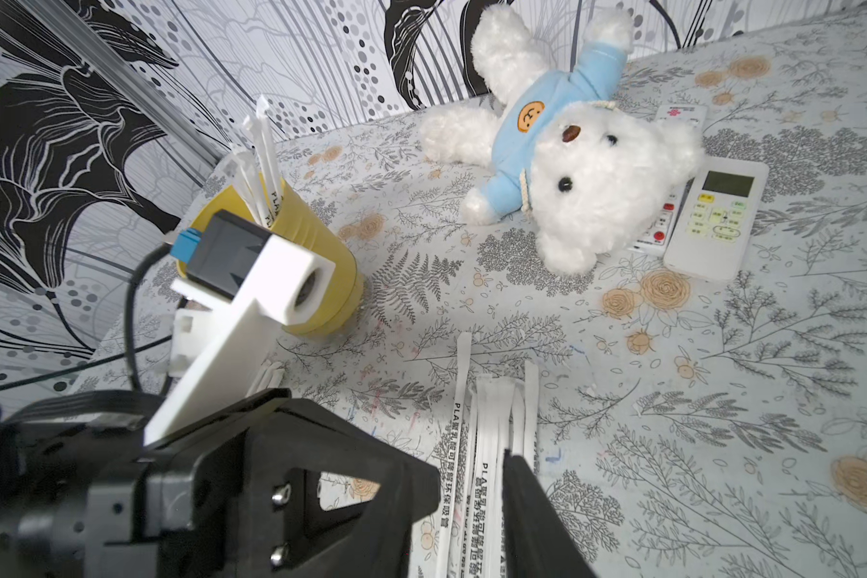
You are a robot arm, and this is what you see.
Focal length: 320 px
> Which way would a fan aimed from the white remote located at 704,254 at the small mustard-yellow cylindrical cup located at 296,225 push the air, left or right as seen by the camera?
Left
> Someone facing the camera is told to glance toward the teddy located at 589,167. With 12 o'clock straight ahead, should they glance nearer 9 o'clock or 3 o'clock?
9 o'clock
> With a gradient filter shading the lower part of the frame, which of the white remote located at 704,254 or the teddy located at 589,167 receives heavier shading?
The white remote
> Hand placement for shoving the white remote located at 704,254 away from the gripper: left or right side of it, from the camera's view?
Left
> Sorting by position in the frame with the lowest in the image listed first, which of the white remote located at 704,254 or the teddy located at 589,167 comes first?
The white remote
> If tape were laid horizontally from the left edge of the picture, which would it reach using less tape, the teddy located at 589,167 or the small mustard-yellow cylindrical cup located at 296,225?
The small mustard-yellow cylindrical cup
